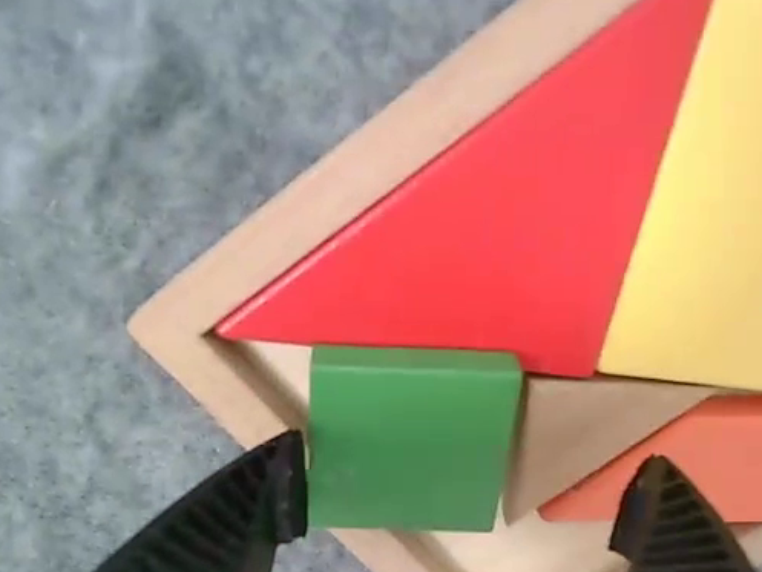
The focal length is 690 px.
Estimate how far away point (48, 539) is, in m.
0.154
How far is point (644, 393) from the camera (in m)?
0.127
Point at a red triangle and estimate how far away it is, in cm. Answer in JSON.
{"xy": [508, 226], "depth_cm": 11.3}
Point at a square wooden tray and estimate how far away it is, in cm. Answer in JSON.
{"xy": [325, 209], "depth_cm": 11.2}
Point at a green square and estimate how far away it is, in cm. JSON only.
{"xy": [408, 436], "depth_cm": 12.2}
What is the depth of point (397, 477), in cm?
12.6
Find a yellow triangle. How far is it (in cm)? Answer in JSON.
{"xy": [738, 239], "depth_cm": 11.4}
